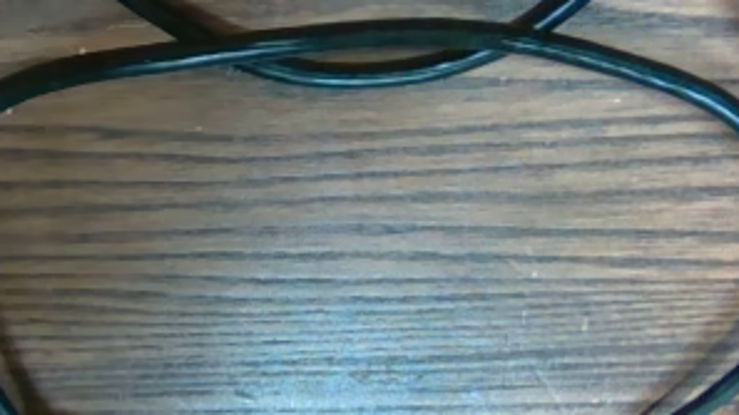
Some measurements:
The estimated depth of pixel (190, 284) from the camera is 0.168 m.
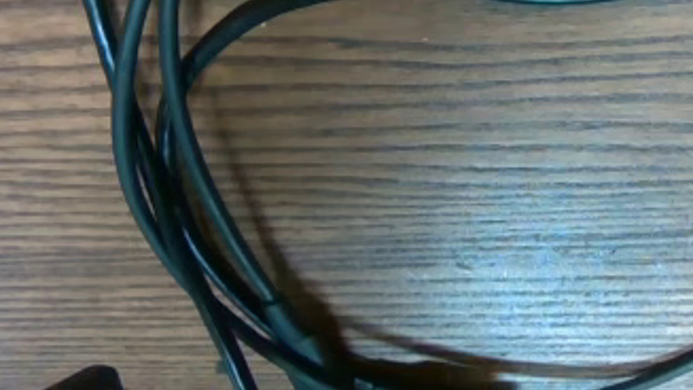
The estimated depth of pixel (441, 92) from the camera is 0.161 m.
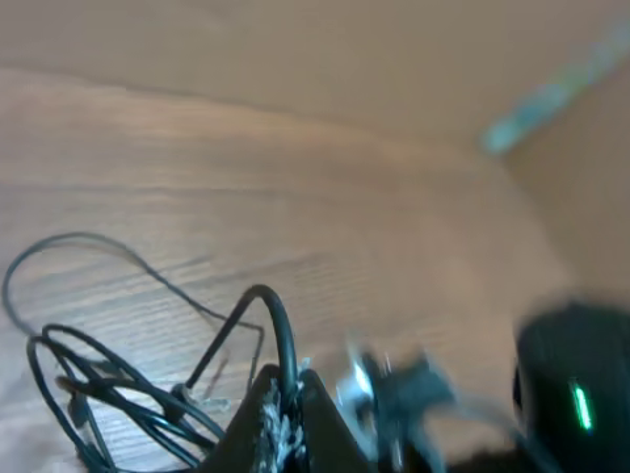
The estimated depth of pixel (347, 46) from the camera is 0.612 m.
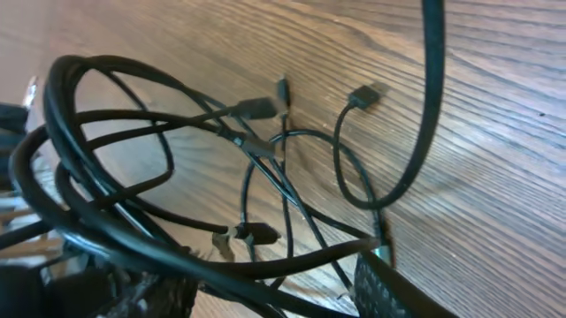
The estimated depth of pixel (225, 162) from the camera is 0.300 m.
